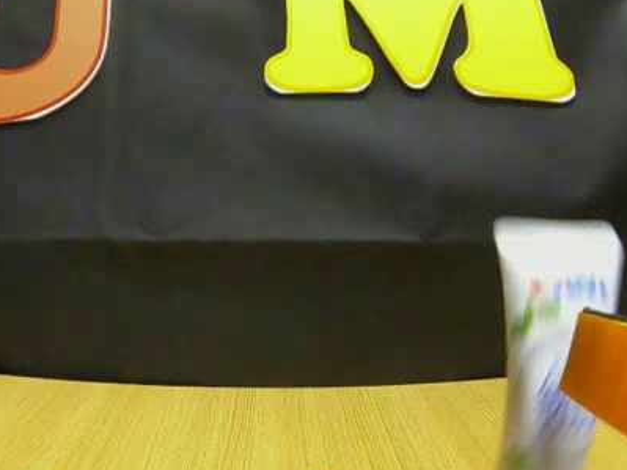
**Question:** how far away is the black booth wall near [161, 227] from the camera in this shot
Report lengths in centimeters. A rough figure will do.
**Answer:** 46

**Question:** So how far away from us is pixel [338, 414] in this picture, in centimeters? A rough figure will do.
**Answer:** 43

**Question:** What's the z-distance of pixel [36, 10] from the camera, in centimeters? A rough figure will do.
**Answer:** 45

